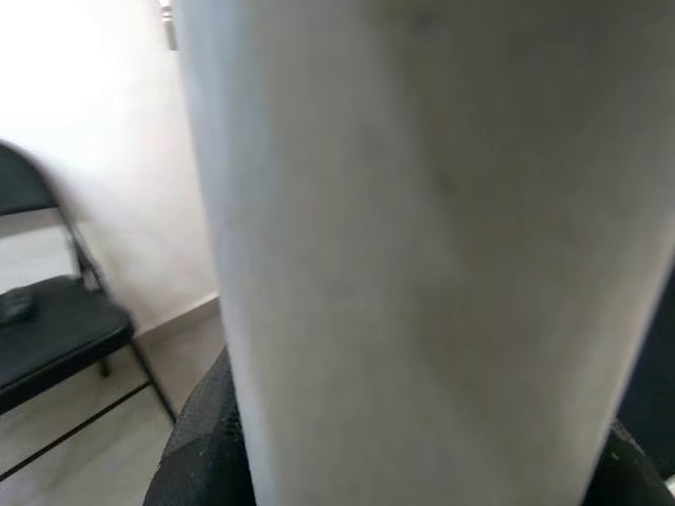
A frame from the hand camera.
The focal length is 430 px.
### Along the viewing direction, how far away is the point at x=515, y=163? A rough figure will do. Use a full sentence.
Along the camera's viewing axis, the point at x=515, y=163 is 0.05 meters out.

### What's the z-distance of the point at x=470, y=408 from the camera? A rough figure will do. Use a full sentence.
In camera coordinates, the point at x=470, y=408 has a depth of 0.06 meters.

### In three-dimensional space, how far apart are the point at x=481, y=227 and the point at x=474, y=31? A rough figure will do. Use a full sentence.
The 3D distance between the point at x=481, y=227 and the point at x=474, y=31 comes to 0.02 meters.

### Could you estimate how far the point at x=229, y=84 is from the camera? A rough figure will do. Use a full sentence.
Along the camera's viewing axis, the point at x=229, y=84 is 0.05 meters out.

### Length of the straight line joining the point at x=651, y=89 and the point at x=470, y=408? A rough figure will do. Use a full sentence.
The 3D distance between the point at x=651, y=89 and the point at x=470, y=408 comes to 0.04 meters.

### What is the true 3D distance from the point at x=229, y=84 to the point at x=515, y=163? A rough figure will do. Use a full sentence.
Taking depth into account, the point at x=229, y=84 and the point at x=515, y=163 are 0.03 meters apart.

### What is the depth value of the point at x=474, y=31? A rough figure will do. Use a full sentence.
Along the camera's viewing axis, the point at x=474, y=31 is 0.04 meters out.

